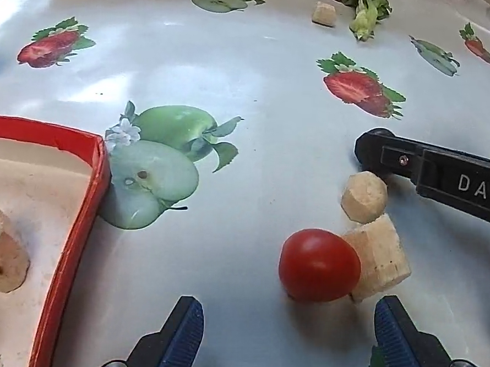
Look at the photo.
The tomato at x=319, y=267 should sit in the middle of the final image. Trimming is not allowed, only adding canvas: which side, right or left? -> Right.
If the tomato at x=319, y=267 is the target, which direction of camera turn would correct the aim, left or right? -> Right.
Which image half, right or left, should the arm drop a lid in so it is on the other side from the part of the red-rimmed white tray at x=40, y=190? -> Right.
